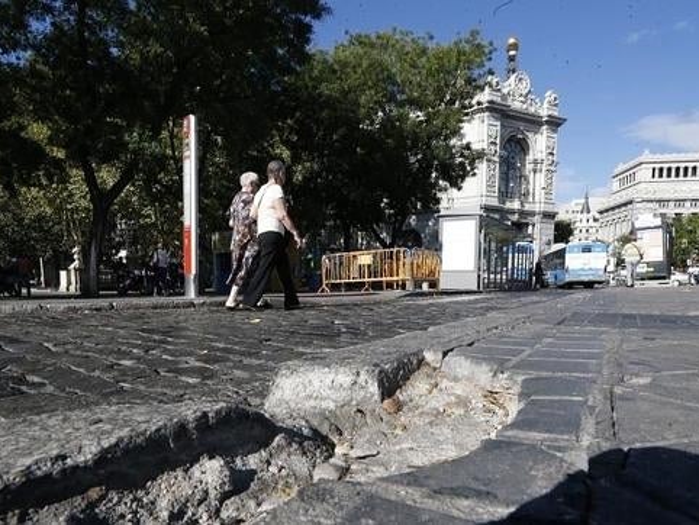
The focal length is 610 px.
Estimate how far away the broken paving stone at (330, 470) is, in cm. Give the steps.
Opposite edges: (312, 472), (349, 470)
Real size ≈ 11.1 cm
Apparent size = √((349 - 312)² + (472 - 470)²) = 37 px
Distance from the camera = focal length × real size / apparent size = 610 × 11.1 / 37 = 183.0 cm
